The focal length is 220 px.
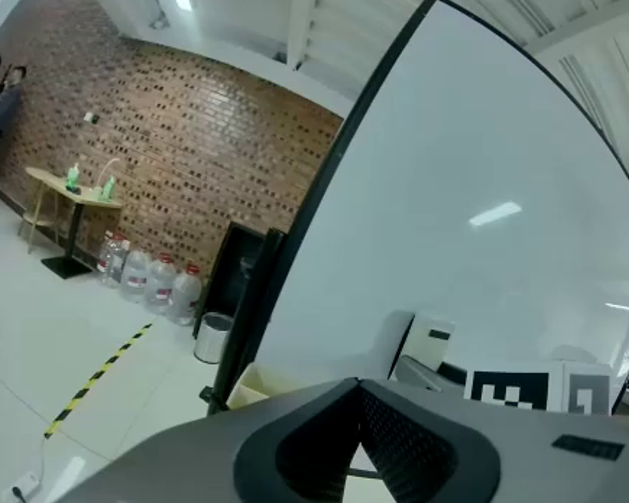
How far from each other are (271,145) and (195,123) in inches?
31.96

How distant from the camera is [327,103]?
7.013ft

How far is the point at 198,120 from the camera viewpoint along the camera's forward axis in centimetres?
199.3

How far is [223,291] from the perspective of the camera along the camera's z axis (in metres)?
1.891

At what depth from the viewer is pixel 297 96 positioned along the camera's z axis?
2.089 m

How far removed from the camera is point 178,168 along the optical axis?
2018mm

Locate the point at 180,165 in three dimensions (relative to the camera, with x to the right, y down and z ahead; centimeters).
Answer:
(-134.4, -84.1, 201.8)

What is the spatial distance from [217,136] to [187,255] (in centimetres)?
118.5

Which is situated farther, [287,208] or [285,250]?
[287,208]

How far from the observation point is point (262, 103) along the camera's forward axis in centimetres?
205.6

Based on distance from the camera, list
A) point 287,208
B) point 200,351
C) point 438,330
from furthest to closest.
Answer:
1. point 287,208
2. point 200,351
3. point 438,330

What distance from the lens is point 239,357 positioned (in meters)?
0.277

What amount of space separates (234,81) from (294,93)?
2.089ft

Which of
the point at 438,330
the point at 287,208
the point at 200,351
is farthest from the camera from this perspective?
the point at 287,208

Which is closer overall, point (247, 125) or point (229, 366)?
point (229, 366)

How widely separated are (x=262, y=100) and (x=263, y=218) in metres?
1.230

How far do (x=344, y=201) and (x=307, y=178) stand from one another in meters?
2.025

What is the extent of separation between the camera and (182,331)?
6.051 ft

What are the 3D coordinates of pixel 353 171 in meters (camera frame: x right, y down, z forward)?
(0.048, -0.106, 0.276)

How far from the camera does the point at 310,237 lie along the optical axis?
27.8cm

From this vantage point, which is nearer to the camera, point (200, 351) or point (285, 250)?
point (285, 250)

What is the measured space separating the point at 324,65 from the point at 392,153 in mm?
2624

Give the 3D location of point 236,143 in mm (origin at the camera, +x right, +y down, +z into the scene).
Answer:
(-791, -1051, 2068)
